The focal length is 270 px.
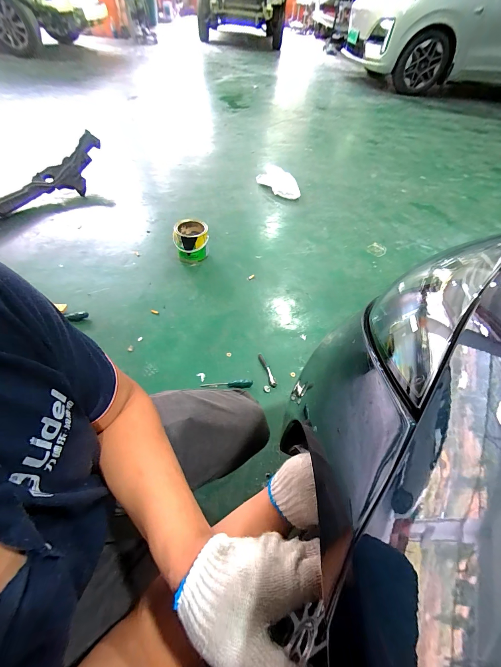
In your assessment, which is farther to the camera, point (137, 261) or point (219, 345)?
point (137, 261)

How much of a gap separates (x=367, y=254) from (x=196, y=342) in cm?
110.6

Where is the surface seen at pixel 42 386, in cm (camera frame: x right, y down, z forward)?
(-17.2, 4.4, 22.1)

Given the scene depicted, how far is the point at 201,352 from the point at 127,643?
81.2 centimetres

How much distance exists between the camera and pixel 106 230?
1.520m

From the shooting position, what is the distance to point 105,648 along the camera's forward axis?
10.71 inches

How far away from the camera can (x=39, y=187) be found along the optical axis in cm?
154.4

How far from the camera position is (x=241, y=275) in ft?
4.376

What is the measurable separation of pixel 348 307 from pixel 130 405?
108.1 cm

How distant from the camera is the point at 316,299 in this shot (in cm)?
126.5

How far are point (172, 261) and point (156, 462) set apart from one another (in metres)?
1.178

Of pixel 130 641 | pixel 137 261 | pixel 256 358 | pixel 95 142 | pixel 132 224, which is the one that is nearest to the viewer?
pixel 130 641

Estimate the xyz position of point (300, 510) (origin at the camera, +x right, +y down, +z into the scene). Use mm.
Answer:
(52, 185, 279)

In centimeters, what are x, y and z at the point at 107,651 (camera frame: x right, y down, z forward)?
(-14.4, 32.0, 26.8)

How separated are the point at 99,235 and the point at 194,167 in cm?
102.6

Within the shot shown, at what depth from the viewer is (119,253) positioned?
4.479 ft

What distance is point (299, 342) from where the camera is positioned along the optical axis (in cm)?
111.2

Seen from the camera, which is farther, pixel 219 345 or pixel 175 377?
pixel 219 345

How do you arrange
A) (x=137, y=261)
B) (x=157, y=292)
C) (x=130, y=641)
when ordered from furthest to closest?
(x=137, y=261), (x=157, y=292), (x=130, y=641)

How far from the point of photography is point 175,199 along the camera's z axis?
1.792 m

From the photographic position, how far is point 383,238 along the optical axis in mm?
1642

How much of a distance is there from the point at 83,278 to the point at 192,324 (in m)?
0.604
